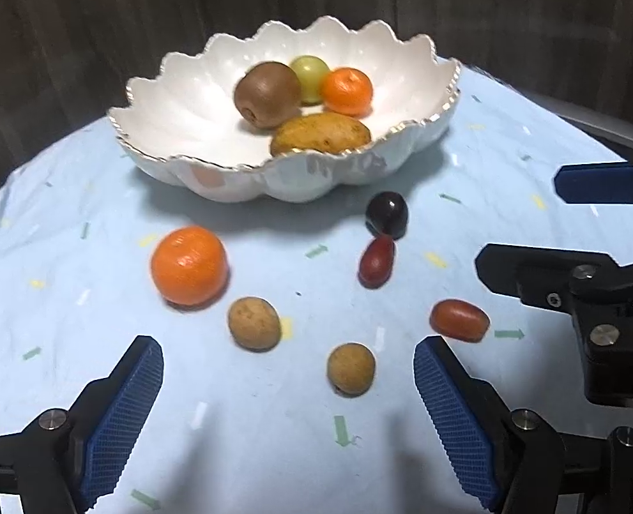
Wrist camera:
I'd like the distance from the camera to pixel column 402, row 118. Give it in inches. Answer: Approximately 12.7 inches.
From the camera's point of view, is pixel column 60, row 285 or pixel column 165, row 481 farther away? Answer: Pixel column 60, row 285.
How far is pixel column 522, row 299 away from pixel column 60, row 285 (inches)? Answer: Approximately 10.7 inches.
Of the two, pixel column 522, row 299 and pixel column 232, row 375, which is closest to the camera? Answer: Pixel column 522, row 299.
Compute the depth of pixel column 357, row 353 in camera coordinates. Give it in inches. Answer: Approximately 6.8 inches.
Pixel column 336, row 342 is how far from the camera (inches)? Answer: Approximately 7.8 inches.
